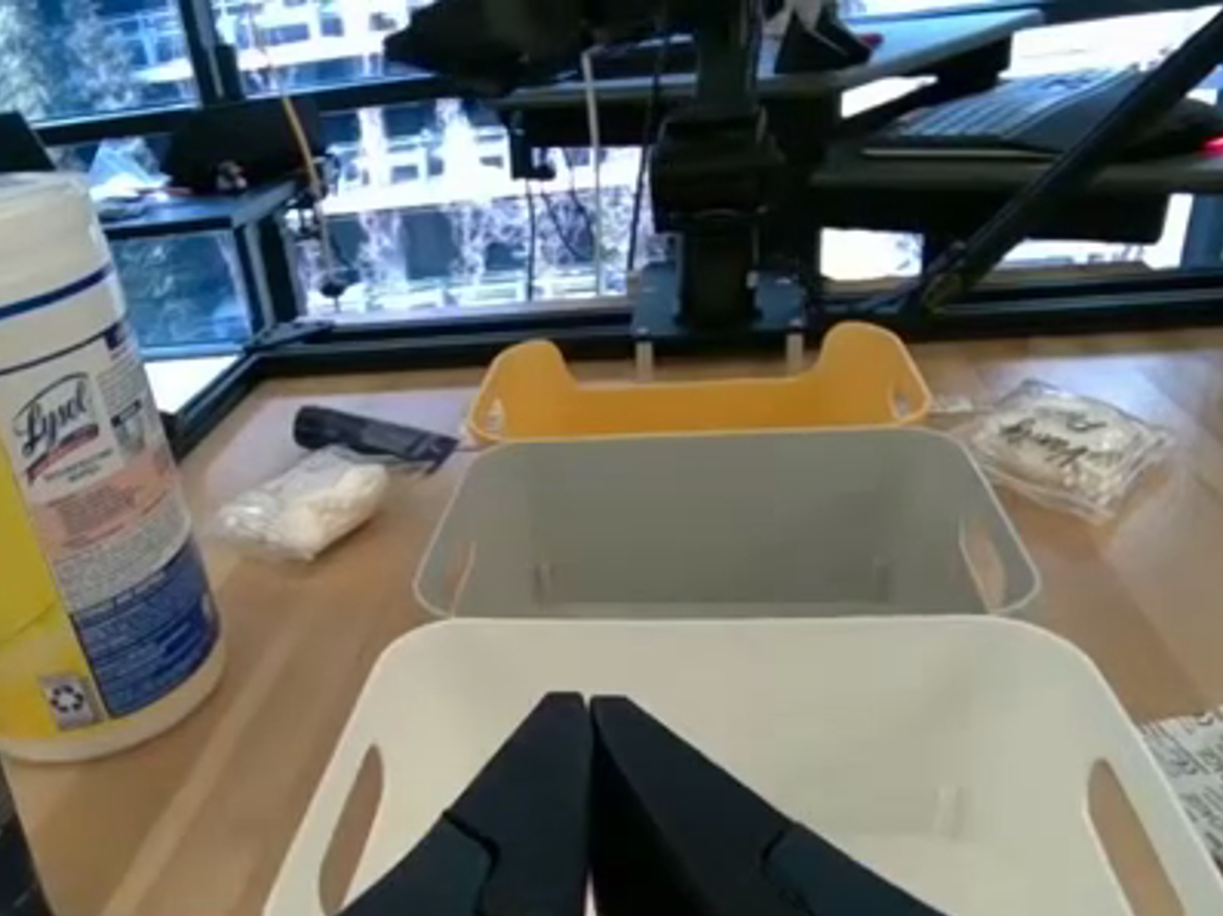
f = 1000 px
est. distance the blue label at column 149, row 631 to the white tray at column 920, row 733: 0.28 meters
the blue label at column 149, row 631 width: 0.06 meters
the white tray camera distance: 0.29 meters
